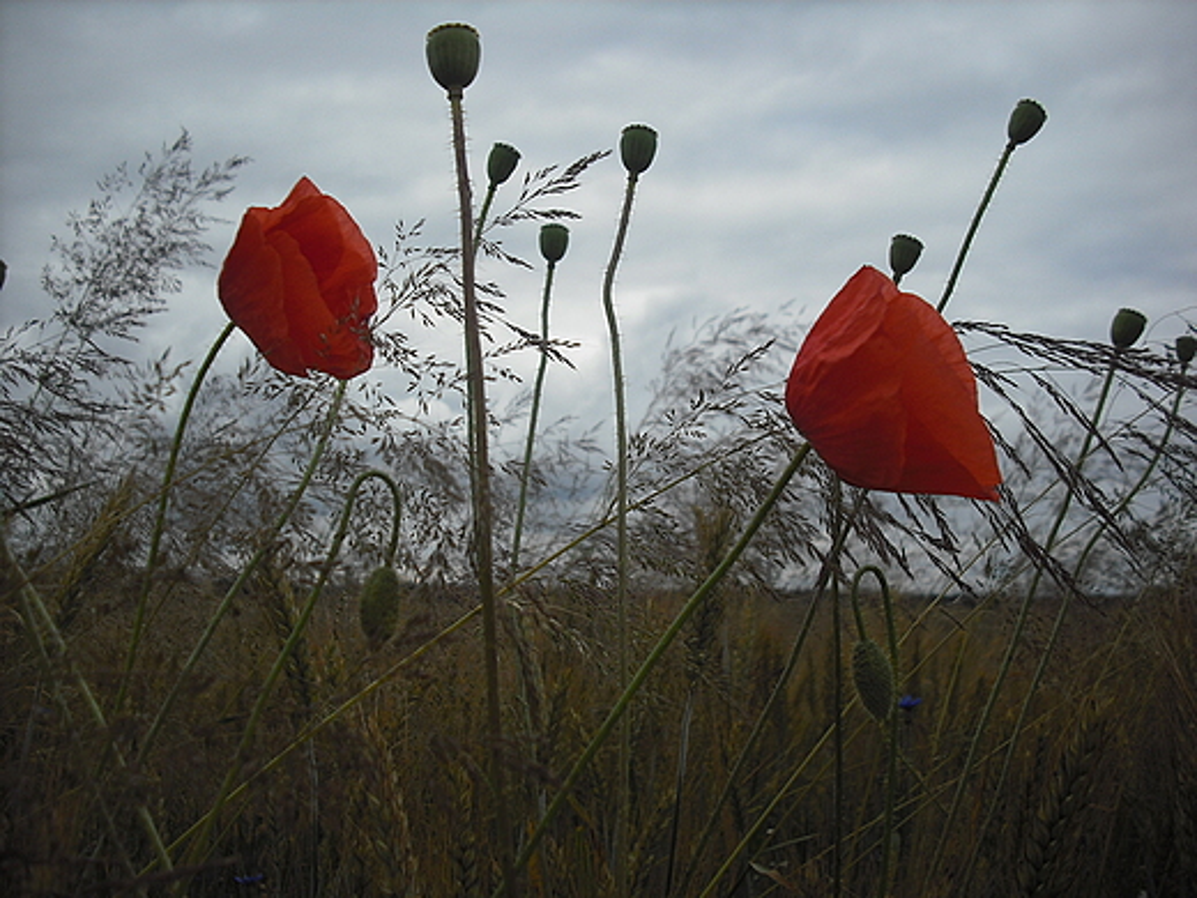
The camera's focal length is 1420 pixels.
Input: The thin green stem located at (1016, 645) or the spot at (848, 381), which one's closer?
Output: spot at (848, 381)
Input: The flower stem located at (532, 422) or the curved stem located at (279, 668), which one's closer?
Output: curved stem
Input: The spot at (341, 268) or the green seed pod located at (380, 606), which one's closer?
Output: green seed pod located at (380, 606)
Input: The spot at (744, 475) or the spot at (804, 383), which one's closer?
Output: spot at (804, 383)
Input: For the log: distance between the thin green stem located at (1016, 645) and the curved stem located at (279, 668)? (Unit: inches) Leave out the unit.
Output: 12.1
